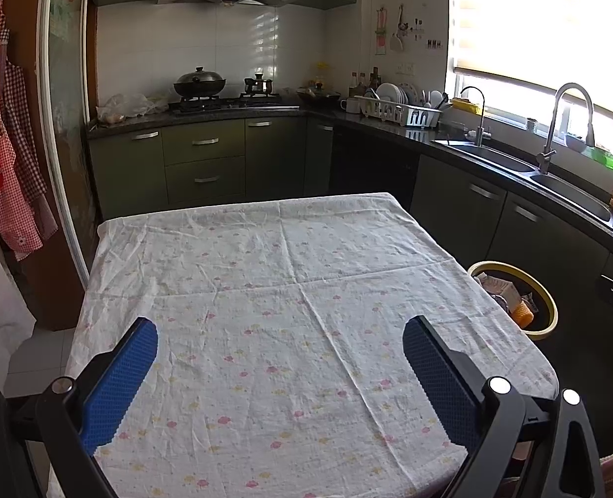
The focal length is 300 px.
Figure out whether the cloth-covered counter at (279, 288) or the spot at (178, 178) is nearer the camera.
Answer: The cloth-covered counter at (279, 288).
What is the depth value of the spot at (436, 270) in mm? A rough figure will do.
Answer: 473 mm.
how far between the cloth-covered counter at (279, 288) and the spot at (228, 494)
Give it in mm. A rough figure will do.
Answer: 274 mm.
